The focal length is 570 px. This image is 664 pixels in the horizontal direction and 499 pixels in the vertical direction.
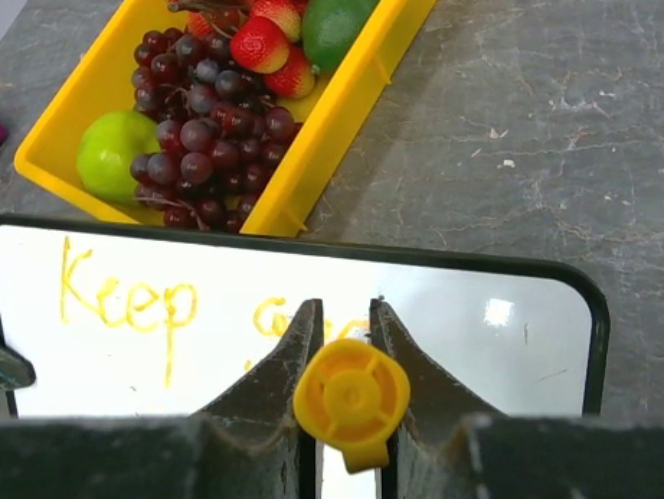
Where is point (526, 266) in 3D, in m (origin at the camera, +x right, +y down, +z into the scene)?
(0.065, 0.006, 0.186)

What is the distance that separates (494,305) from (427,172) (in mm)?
197

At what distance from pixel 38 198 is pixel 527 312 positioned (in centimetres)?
47.6

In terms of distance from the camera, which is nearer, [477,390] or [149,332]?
[477,390]

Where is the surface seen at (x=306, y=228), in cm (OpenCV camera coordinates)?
(-1.8, -1.4, 39.2)

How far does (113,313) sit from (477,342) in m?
0.171

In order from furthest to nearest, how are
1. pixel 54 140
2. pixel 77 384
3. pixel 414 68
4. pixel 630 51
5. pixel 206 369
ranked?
pixel 54 140 → pixel 414 68 → pixel 630 51 → pixel 77 384 → pixel 206 369

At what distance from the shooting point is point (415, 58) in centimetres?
42.1

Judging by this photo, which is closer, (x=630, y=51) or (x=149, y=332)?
(x=149, y=332)

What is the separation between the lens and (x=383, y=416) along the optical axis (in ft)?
0.266

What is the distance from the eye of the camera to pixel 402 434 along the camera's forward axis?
0.238 feet

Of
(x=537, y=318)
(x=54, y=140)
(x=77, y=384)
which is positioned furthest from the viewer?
(x=54, y=140)

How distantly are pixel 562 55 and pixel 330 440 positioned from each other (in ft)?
1.218

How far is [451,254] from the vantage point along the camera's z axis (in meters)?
0.198

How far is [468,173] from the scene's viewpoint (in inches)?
14.50

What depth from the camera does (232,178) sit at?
39.7cm

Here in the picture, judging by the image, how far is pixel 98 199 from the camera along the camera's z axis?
426mm

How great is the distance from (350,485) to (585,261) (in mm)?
186

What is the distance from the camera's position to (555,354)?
192 mm

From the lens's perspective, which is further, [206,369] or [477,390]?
[206,369]

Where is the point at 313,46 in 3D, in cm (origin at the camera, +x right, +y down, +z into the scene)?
(-1.3, -14.3, 39.8)

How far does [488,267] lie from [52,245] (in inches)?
8.14

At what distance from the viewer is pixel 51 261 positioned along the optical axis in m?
0.279
